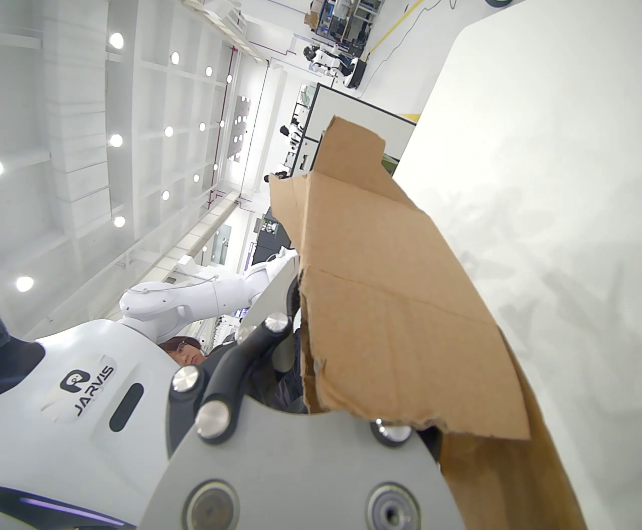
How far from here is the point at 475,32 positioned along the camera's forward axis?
1.289 feet

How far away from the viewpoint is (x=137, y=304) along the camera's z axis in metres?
0.51

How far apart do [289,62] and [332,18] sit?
1.78m

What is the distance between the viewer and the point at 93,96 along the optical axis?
3.78 m

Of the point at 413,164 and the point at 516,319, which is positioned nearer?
the point at 516,319

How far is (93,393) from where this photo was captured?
30.3cm

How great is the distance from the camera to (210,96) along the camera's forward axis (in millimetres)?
6203

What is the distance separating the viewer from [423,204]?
17.63 inches

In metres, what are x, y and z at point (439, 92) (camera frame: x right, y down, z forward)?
(0.271, -0.340, 0.481)

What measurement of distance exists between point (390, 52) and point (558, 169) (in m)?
3.82

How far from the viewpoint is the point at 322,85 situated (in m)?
1.53

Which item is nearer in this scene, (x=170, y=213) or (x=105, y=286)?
(x=105, y=286)

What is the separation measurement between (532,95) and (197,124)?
740.7 cm

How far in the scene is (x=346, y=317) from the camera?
0.07 m

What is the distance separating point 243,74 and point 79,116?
4.26 meters

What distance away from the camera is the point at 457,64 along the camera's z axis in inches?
17.12

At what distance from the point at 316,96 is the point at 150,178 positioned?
5.14m

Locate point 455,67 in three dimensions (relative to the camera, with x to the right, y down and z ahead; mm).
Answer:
(284, -365, 439)

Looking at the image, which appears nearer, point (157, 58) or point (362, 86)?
point (362, 86)

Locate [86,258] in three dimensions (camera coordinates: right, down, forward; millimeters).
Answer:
(-4189, 102, 4270)

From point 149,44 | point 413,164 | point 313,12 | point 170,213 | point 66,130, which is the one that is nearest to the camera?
point 413,164

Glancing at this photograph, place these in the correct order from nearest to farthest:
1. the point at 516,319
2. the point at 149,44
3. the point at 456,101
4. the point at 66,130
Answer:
1. the point at 516,319
2. the point at 456,101
3. the point at 66,130
4. the point at 149,44

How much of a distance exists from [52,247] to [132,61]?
3523 millimetres
